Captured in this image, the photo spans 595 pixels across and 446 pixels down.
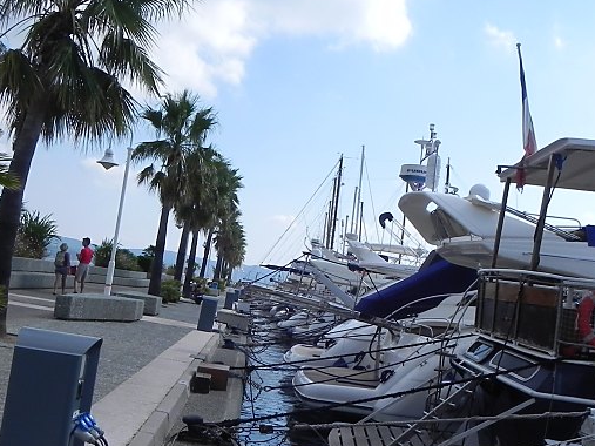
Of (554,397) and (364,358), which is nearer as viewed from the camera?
(554,397)

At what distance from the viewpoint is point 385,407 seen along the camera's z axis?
12.1 metres

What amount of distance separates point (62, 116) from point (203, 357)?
5.08 meters

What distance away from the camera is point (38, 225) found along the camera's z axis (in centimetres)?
3275

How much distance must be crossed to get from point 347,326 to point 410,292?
1.76m

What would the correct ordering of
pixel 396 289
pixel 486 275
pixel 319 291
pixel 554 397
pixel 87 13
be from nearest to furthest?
pixel 554 397
pixel 486 275
pixel 87 13
pixel 396 289
pixel 319 291

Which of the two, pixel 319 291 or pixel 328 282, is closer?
pixel 328 282

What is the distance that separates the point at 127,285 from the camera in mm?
39421

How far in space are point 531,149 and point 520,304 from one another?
2.94 meters

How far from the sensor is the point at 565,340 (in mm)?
8813

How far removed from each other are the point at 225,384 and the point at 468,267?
6939mm

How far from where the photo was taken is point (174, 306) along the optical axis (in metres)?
34.5

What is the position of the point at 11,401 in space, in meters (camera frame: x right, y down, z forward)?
(-1.71, 1.07, 5.19)

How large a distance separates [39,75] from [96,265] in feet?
90.5

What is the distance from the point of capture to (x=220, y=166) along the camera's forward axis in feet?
149

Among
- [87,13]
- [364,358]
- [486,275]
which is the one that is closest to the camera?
[486,275]

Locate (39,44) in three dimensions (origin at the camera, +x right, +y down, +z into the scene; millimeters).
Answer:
(-4193, -2903, 14251)

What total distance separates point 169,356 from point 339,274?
16.9m

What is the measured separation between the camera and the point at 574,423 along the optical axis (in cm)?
864

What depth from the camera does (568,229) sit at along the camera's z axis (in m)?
19.4

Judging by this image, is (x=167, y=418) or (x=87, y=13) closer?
(x=167, y=418)

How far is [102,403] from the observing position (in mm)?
9266

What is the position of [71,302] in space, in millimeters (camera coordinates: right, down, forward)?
(-4950, 1732, 19076)
